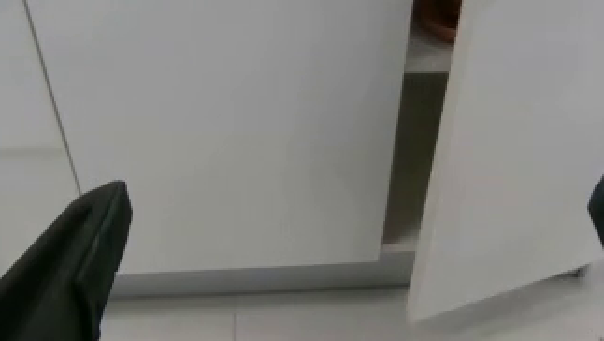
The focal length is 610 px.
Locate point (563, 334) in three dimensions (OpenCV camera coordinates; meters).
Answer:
(0.394, 0.246, 0.887)

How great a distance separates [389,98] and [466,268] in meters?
0.257

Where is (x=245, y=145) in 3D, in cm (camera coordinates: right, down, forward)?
(-6.5, -2.8, 73.4)

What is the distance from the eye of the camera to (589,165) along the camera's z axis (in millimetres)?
759

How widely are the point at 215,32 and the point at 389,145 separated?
23.7cm

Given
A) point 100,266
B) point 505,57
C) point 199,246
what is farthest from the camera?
point 199,246

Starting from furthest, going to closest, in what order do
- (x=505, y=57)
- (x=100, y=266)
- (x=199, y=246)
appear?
(x=199, y=246) → (x=505, y=57) → (x=100, y=266)

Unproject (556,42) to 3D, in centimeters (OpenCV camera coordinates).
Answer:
(26.6, -13.2, 64.8)

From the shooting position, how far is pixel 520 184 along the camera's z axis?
74.0 centimetres

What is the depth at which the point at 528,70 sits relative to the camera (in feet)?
2.149

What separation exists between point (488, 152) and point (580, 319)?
38.9 cm

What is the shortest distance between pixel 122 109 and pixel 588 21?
510 millimetres

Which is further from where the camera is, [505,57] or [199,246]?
[199,246]

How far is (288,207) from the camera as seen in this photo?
0.792 m

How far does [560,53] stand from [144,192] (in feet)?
1.649

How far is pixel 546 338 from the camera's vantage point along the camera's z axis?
0.881 meters

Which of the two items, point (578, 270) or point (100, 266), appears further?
point (578, 270)

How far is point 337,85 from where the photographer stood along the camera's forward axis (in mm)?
700

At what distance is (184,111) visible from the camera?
0.710m

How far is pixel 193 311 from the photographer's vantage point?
0.912m

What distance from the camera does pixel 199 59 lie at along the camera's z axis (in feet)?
2.220

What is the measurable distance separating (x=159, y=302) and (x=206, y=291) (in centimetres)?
7.2
